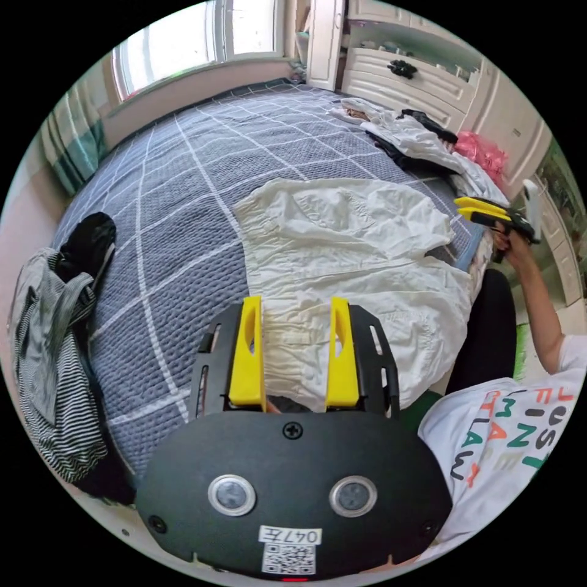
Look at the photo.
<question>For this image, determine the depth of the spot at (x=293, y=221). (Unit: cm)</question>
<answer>23.0 cm</answer>
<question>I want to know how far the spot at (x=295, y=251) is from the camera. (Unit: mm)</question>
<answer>220 mm</answer>
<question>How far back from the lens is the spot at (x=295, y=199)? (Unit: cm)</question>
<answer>24.5 cm</answer>
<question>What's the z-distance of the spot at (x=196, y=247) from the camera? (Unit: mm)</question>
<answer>232 mm</answer>
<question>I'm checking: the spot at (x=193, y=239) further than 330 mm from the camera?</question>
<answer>no</answer>
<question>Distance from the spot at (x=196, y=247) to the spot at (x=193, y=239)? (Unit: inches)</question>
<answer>0.7 in</answer>
